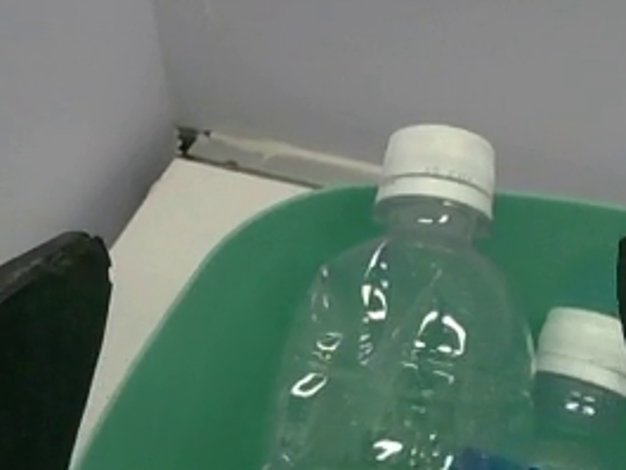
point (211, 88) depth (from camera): 668 mm.
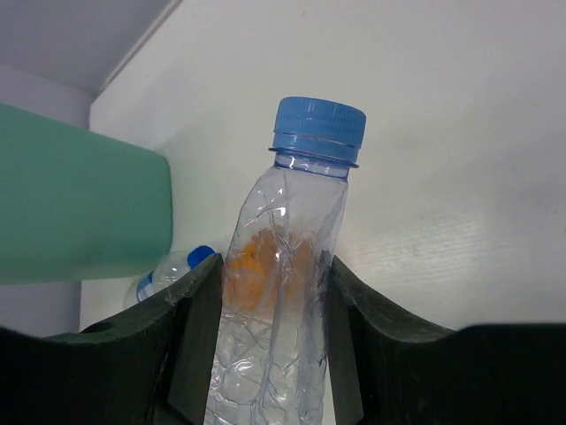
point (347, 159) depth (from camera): 118 mm.
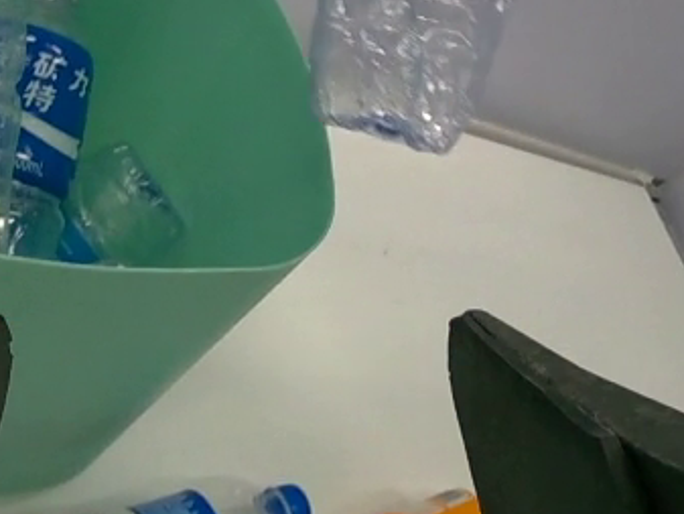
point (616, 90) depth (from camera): 933 mm.
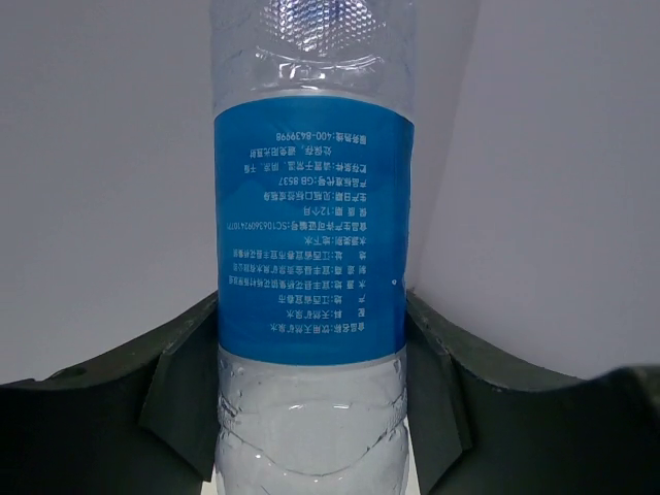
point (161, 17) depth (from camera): 383 mm.
